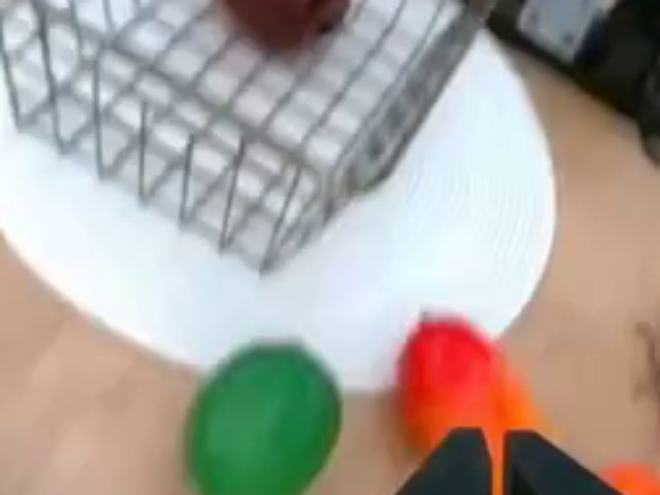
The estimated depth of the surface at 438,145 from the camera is 570 mm.
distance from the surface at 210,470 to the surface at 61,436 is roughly 86 mm
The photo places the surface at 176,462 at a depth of 413 mm.
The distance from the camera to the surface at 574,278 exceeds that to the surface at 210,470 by 185 mm.
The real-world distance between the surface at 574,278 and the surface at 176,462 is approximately 284 mm.
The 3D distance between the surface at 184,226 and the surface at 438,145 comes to 185 mm.
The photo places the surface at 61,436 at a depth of 405 mm.
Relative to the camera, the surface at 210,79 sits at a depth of 542 mm.
